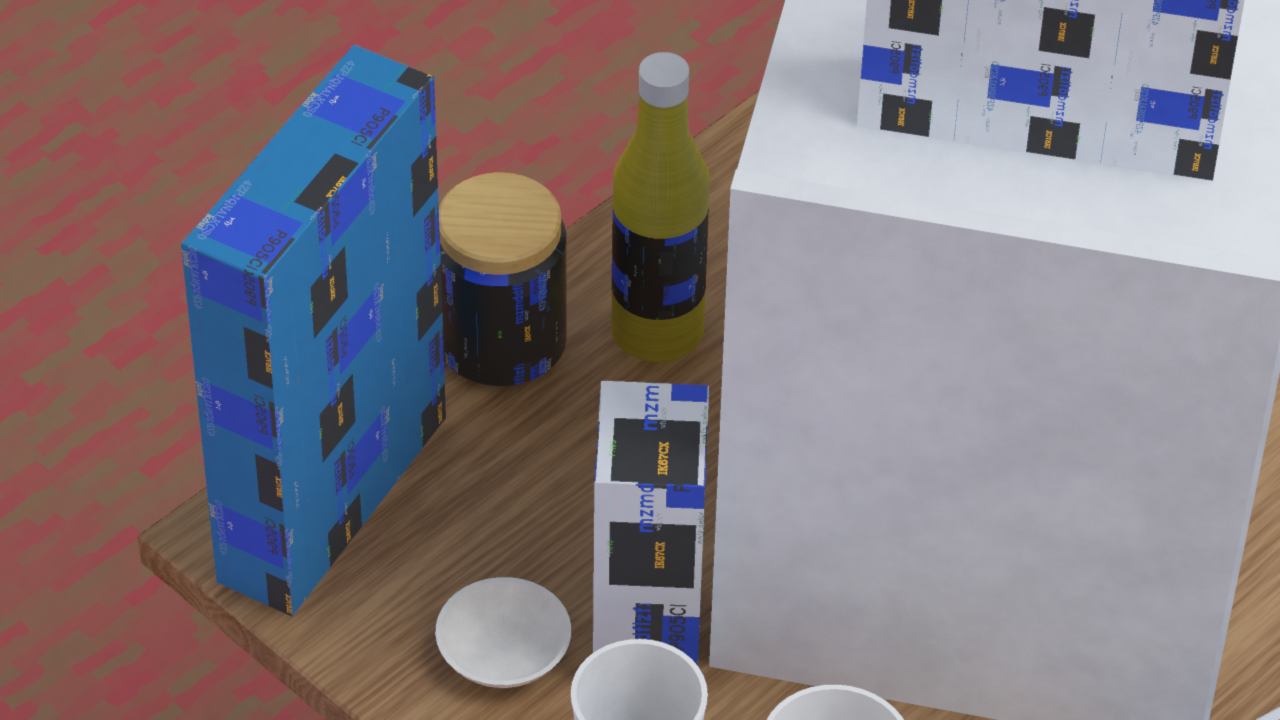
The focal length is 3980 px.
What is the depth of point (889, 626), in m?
2.32
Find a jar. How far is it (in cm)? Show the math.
Position in the image: (502, 279)
Opposite edges: (503, 173), (503, 385)
Apparent size = 385 - 173 = 212 px
True size ≈ 13.6 cm
Depth = focal length × true size / apparent size = 3980 × 13.6 / 212 = 255.3 cm
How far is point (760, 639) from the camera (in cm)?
235.2
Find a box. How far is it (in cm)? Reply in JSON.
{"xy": [318, 327], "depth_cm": 227.0}
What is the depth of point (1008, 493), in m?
2.21
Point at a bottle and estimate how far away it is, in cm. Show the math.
Position in the image: (660, 222)
Opposite edges: (612, 205), (708, 208)
Apparent size = √((708 - 612)² + (208 - 205)²) = 96 px
True size ≈ 5.9 cm
Depth = focal length × true size / apparent size = 3980 × 5.9 / 96 = 244.6 cm
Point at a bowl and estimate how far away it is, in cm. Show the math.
Position in the image: (503, 632)
Opposite edges: (436, 632), (570, 632)
Apparent size = 570 - 436 = 134 px
True size ≈ 8.0 cm
Depth = focal length × true size / apparent size = 3980 × 8.0 / 134 = 237.6 cm
